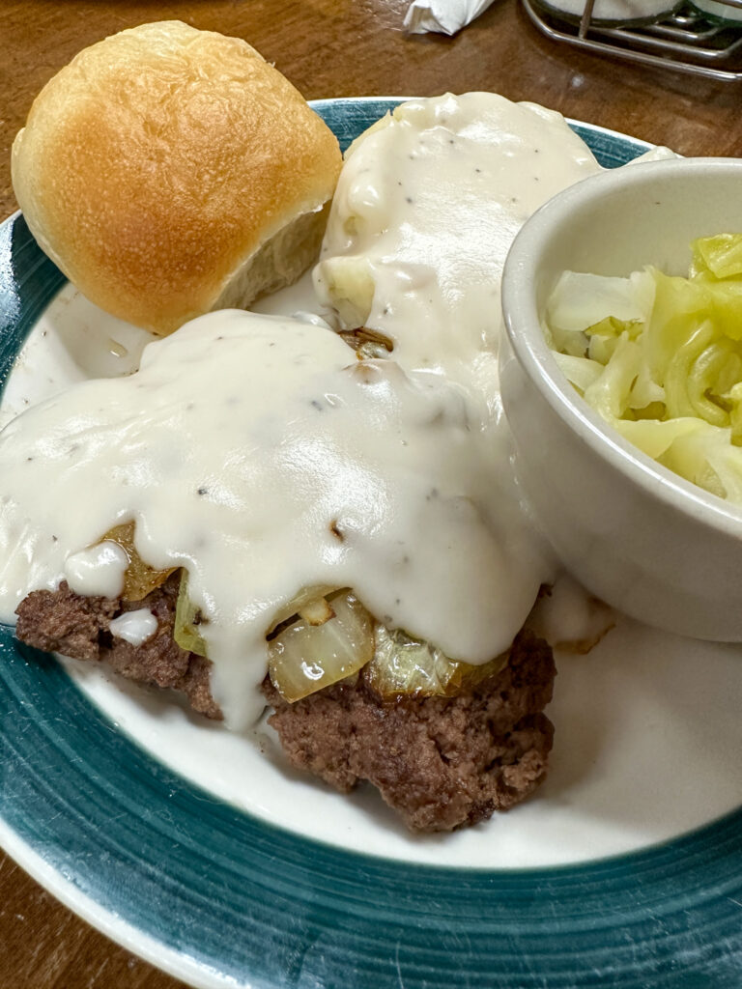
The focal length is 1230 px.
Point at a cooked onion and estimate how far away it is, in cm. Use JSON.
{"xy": [322, 649], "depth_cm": 28.8}
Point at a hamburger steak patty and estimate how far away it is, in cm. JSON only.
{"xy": [348, 720], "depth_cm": 29.0}
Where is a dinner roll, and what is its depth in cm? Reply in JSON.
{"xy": [175, 175], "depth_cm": 34.2}
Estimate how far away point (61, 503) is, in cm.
30.2
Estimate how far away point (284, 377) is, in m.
0.316
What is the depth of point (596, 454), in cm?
24.1
